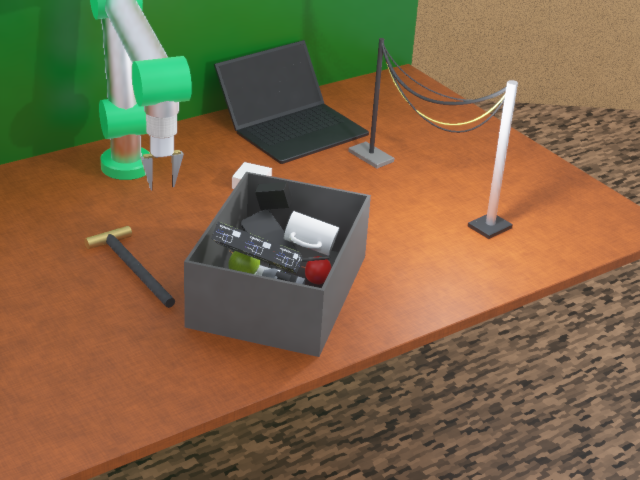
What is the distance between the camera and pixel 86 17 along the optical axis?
3.025 metres

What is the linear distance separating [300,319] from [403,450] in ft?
4.224

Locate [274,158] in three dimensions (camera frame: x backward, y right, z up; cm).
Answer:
(-318.6, -12.1, 21.7)

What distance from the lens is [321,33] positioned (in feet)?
11.455

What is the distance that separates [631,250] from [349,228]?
0.704m

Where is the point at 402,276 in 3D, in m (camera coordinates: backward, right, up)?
(-2.766, 0.191, -0.084)

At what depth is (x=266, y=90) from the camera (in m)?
3.361

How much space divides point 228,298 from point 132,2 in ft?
2.617

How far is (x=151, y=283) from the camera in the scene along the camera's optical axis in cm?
264.7

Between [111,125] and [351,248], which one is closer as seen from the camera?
[351,248]

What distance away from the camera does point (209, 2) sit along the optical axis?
126.60 inches

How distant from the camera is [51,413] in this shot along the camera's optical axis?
2.308m

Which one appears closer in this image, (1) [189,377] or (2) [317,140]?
(1) [189,377]

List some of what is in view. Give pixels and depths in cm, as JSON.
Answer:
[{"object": "laptop", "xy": [282, 104], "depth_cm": 338.5}, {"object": "hammer", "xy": [130, 260], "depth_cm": 271.7}]

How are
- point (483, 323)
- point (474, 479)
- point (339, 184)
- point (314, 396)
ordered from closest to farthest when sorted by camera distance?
point (339, 184), point (474, 479), point (314, 396), point (483, 323)

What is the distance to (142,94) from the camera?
100.99 inches

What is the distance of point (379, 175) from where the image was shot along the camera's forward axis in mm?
3154

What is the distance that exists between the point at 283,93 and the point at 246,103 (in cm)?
12.8
